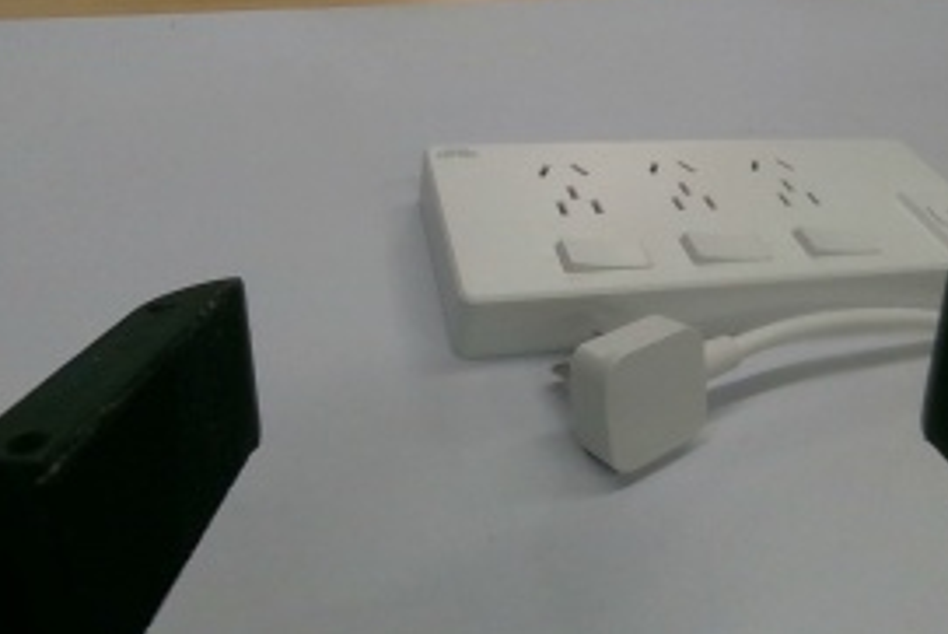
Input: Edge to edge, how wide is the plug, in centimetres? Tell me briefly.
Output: The estimated width of the plug is 3.8 centimeters.
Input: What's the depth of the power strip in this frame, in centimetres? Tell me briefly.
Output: The depth of the power strip is 25.9 centimeters.
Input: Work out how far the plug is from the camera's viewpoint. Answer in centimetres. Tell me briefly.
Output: The distance between the lens and the plug is 20.0 centimeters.
